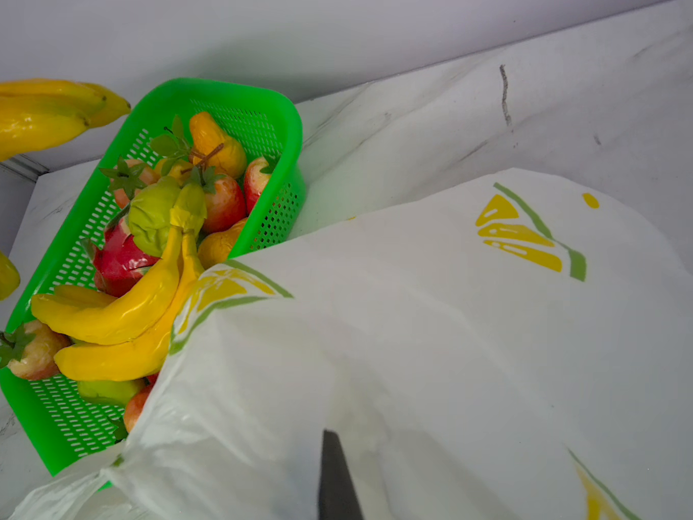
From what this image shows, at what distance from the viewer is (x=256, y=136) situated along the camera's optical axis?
0.379 m

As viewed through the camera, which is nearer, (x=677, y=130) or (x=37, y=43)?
(x=677, y=130)

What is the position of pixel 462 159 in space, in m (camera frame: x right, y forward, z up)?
(0.111, 0.348, 0.092)

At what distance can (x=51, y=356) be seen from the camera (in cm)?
32.6

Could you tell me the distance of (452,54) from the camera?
405 mm

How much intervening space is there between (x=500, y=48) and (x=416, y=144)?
0.423ft

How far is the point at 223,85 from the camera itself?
1.152ft

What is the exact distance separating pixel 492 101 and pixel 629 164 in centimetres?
12.6

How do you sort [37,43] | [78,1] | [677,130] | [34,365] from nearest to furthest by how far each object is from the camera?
[677,130], [34,365], [78,1], [37,43]

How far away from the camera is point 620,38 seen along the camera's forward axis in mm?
337

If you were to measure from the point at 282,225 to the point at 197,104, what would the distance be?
0.183 meters

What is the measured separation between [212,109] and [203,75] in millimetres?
90

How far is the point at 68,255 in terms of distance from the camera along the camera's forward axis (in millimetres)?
380

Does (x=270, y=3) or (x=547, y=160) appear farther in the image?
(x=270, y=3)

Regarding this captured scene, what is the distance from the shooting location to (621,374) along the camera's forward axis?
22.6 cm

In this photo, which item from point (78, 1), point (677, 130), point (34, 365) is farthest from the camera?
point (78, 1)

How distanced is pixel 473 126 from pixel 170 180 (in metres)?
0.301

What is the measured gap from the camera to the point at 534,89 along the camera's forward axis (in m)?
0.348

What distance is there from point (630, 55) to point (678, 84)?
45 millimetres

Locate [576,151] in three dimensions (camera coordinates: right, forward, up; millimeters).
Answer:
(196, 318, 88)

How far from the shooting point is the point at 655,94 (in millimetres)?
313

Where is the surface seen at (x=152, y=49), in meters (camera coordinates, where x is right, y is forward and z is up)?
(-0.245, 0.405, 0.249)

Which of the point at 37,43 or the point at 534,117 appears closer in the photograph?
the point at 534,117
